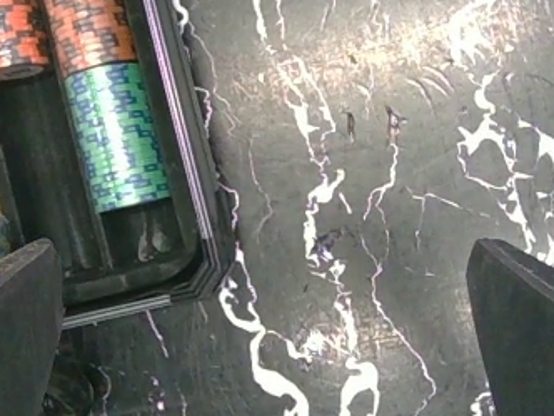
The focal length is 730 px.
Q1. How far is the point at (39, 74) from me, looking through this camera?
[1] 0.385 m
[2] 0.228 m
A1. 1

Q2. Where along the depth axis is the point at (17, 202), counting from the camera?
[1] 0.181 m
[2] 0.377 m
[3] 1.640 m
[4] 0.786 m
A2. 2

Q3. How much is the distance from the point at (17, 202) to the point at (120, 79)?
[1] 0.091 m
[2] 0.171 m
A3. 1

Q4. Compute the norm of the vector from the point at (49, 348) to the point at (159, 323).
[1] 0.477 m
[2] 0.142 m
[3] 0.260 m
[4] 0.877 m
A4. 3

